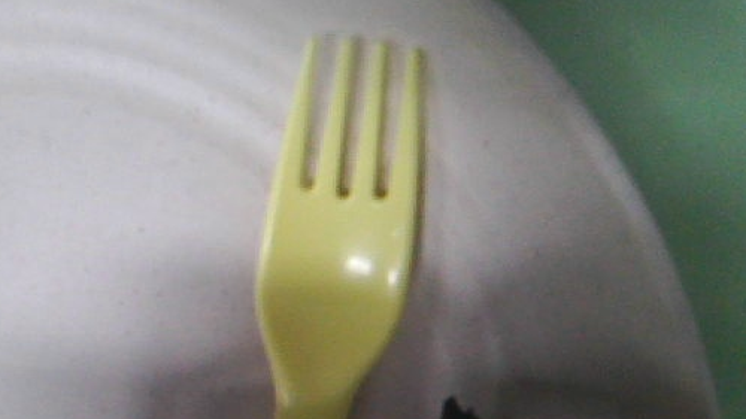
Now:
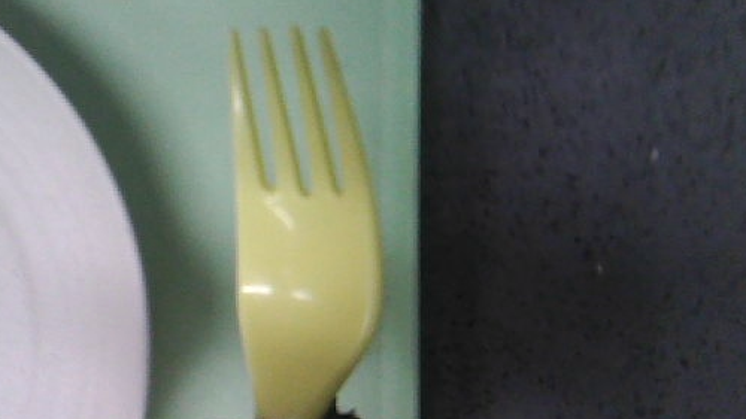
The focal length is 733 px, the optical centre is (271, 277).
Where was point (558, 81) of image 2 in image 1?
out of view
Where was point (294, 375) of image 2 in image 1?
moved
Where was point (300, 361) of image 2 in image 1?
moved
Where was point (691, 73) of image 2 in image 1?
out of view
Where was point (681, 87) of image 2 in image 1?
out of view
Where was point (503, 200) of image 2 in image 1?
out of view
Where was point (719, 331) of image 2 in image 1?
out of view
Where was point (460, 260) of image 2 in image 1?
out of view
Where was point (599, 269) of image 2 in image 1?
out of view
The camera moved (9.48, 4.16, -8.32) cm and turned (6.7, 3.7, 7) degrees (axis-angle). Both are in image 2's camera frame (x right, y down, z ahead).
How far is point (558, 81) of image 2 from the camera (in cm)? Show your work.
In image 1: out of view, so can't triangulate
Depth by eye ≈ 21.2 cm
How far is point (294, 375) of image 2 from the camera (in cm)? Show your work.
In image 1: it moved, so can't triangulate
Depth by eye ≈ 11.0 cm
